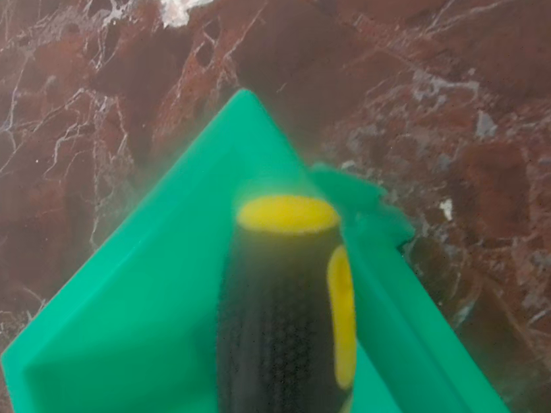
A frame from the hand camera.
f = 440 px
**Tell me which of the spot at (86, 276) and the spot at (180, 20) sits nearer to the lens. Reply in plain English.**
the spot at (86, 276)

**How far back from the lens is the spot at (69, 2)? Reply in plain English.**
Looks like 27.6 cm.

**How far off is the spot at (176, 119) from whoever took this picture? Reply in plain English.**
Somewhere near 22.3 cm.

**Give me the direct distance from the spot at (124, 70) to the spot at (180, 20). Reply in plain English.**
Somewhere around 4.4 cm.

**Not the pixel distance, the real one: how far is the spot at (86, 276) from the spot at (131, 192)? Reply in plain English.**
Approximately 11.1 cm.

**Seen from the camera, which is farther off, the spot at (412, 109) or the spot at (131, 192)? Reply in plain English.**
Probably the spot at (131, 192).

